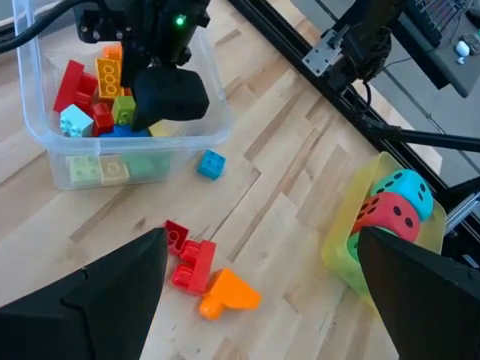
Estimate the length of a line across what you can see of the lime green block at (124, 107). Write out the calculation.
True size ≈ 3.4 cm
Endpoints: (124, 96), (124, 124)
Size in pixels = 124 - 96 = 28 px
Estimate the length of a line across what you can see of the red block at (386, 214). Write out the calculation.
True size ≈ 9.8 cm
Endpoints: (360, 211), (419, 219)
Size in pixels = sqrt((419 - 360)^2 + (219 - 211)^2) = 60 px
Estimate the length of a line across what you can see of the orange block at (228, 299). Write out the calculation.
True size ≈ 5.8 cm
Endpoints: (213, 319), (244, 281)
Size in pixels = sqrt((244 - 213)^2 + (319 - 281)^2) = 49 px
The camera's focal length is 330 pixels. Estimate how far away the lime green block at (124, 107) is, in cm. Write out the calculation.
Depth = focal length * true size / size in pixels = 330 * 3.4 / 28 = 40.1 cm
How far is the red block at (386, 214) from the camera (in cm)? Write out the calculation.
Depth = focal length * true size / size in pixels = 330 * 9.8 / 60 = 53.9 cm
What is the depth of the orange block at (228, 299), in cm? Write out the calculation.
Depth = focal length * true size / size in pixels = 330 * 5.8 / 49 = 39.1 cm
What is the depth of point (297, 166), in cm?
58.0
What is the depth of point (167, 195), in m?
0.440
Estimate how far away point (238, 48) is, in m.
0.629
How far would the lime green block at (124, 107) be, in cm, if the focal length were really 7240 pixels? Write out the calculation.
Depth = focal length * true size / size in pixels = 7240 * 3.4 / 28 = 879.1 cm
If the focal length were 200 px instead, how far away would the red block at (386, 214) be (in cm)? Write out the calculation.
Depth = focal length * true size / size in pixels = 200 * 9.8 / 60 = 32.7 cm
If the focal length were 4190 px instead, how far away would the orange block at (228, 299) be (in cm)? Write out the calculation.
Depth = focal length * true size / size in pixels = 4190 * 5.8 / 49 = 496.0 cm
